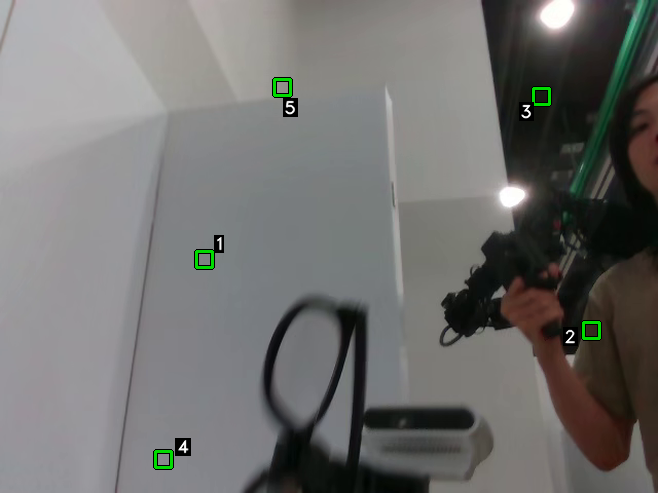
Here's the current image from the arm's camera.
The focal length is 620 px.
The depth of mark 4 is 0.82 metres.
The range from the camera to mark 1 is 0.96 metres.
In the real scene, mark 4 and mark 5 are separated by 1.58 metres, point to point.
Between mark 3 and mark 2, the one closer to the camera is mark 2.
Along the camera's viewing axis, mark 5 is 2.16 metres out.
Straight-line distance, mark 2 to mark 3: 3.40 metres.
